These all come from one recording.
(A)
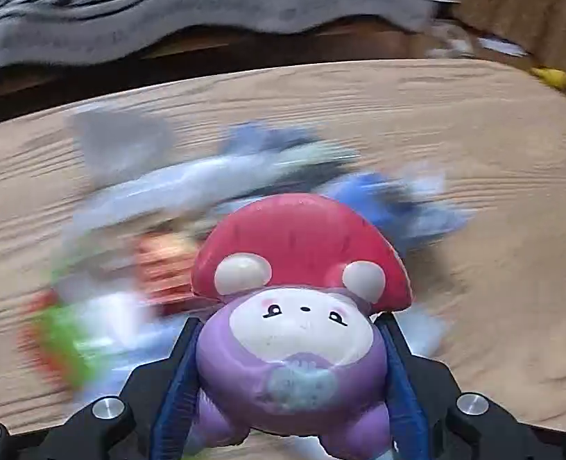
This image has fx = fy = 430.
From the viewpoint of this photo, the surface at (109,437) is sixty-seven millimetres away.
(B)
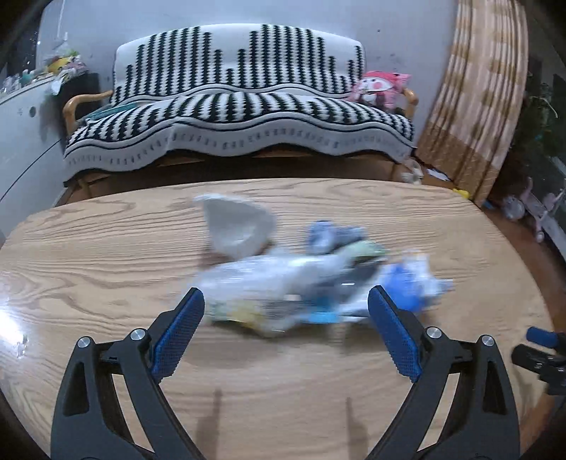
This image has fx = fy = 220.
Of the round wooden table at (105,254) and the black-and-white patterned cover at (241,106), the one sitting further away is the black-and-white patterned cover.
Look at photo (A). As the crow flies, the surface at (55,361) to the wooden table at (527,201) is three hundred sixty-seven millimetres.
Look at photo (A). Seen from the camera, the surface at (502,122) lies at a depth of four hundred sixteen millimetres.
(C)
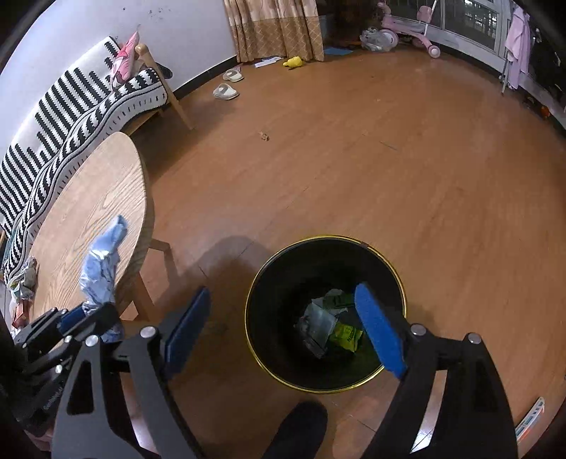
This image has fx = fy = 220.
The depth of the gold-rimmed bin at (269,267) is three hundred fifty-three millimetres.
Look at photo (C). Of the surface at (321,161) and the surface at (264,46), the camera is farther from the surface at (264,46).
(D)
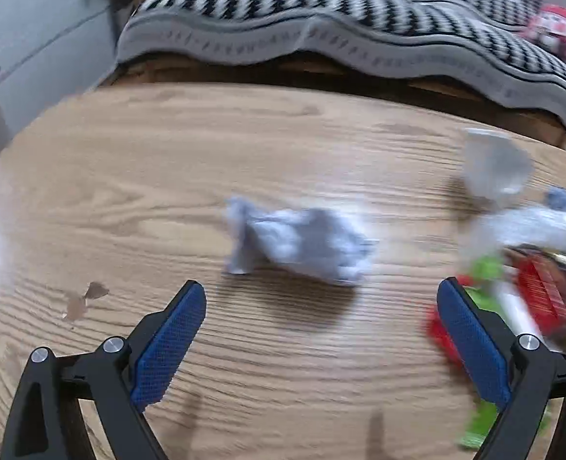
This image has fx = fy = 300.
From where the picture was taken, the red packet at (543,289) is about one hundred thirty-one millimetres away.
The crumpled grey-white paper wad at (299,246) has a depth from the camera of one hundred fifty-six millimetres.
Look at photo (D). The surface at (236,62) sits seven hundred sixteen millimetres from the camera.
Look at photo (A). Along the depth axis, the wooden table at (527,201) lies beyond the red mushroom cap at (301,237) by two hundred ten millimetres.
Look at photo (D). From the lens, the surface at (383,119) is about three hundred two millimetres away.
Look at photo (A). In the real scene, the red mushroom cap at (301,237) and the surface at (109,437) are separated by seventy-one millimetres, point to point.
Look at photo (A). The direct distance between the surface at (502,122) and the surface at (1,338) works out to four hundred ninety-four millimetres.
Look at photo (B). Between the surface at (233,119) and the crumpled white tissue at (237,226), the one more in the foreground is the crumpled white tissue at (237,226).
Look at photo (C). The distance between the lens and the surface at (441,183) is six hundred twenty-four millimetres.
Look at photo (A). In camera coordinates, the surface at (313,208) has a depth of one hundred eighteen millimetres.
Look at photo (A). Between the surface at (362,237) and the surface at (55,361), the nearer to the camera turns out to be the surface at (362,237).
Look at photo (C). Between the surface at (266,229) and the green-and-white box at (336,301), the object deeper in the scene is the surface at (266,229).
